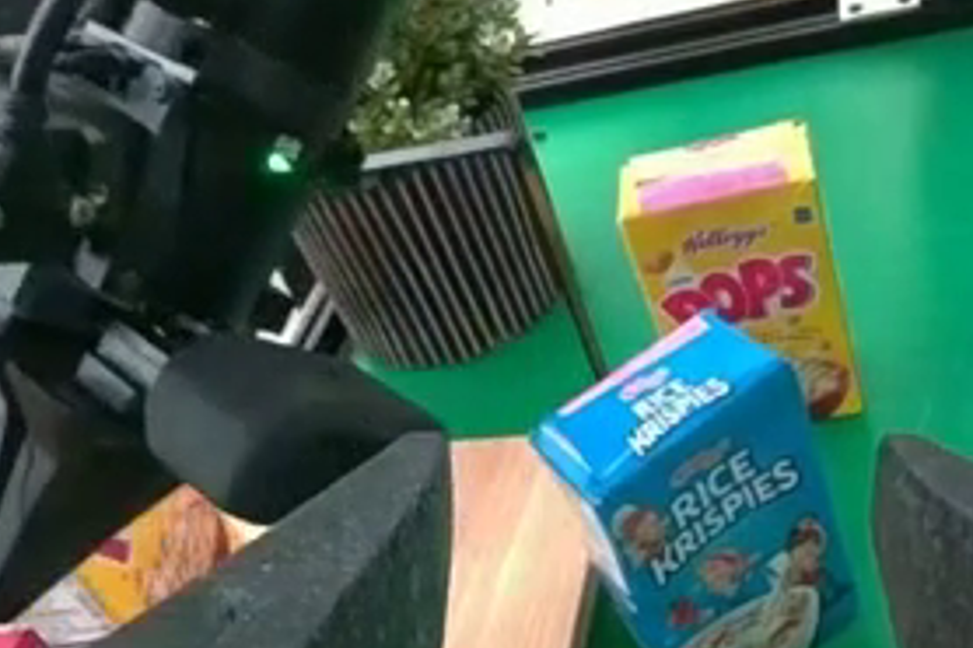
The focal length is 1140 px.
Q1. teleop here, will the blue cereal box located at (680, 450) fit between the pads at 4.6 cm open? Write 1 for yes and 0 for no.
A1. 0

Q2. When you look at this photo, can you tell me which of the two, the blue cereal box located at (680, 450) or the potted plant, is positioned farther away from the camera that took it? Reply in plain English.
A2. Depth comparison of the blue cereal box located at (680, 450) and the potted plant: the farther is the potted plant.

Q3. I want to know how far the yellow box located at (719, 208) is from the camera. [centimetres] Reply in plain English.
A3. Looking through the camera, the yellow box located at (719, 208) is about 41.1 cm away.

